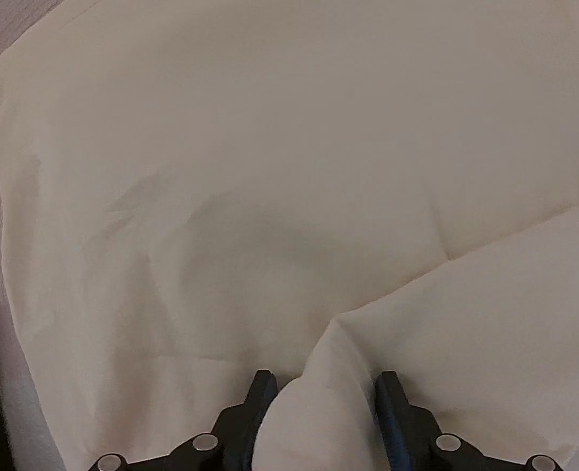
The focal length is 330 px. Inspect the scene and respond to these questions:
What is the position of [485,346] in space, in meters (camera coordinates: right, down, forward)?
(0.076, 0.042, 0.107)

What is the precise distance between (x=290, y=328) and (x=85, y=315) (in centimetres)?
8.6

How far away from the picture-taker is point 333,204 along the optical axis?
12.8cm

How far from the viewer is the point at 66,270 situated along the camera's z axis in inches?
4.69

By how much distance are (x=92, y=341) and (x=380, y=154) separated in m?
0.143

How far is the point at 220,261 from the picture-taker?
0.121m

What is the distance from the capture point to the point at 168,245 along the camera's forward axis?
12.2 cm

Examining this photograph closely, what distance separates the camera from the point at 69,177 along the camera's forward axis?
128mm

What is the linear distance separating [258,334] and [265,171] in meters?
0.063

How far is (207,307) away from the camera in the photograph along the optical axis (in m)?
0.117

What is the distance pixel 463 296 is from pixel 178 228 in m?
0.113

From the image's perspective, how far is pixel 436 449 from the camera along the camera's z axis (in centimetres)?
6.2

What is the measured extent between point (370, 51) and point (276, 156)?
76 mm

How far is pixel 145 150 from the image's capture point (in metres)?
0.129

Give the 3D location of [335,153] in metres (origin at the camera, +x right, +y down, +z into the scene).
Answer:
(0.018, -0.034, 0.132)

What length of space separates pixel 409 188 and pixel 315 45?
8.3cm

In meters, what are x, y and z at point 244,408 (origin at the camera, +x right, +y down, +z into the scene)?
(-0.015, 0.051, 0.088)

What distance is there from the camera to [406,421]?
0.078 metres
